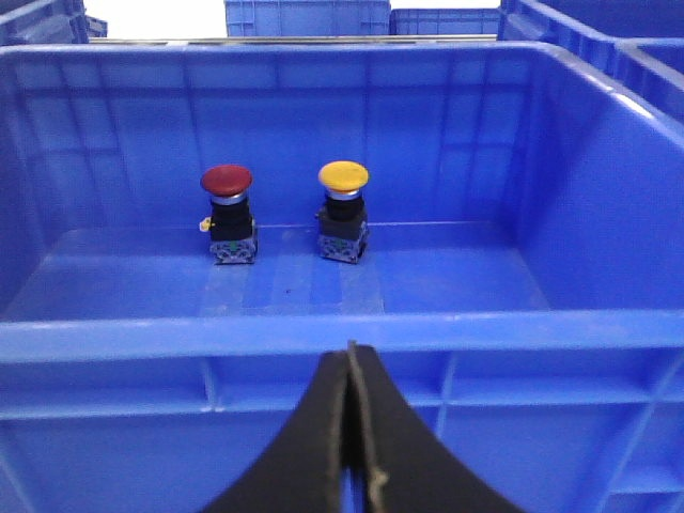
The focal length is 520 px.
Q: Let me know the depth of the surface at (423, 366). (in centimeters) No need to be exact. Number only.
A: 15
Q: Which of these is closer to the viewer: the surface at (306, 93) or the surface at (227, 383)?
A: surface at (227, 383)
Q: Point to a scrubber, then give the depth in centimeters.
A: no scrubber visible
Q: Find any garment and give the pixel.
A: garment not found
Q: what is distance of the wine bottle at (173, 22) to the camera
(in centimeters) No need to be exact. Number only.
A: no wine bottle in view
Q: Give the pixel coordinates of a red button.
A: (227, 180)
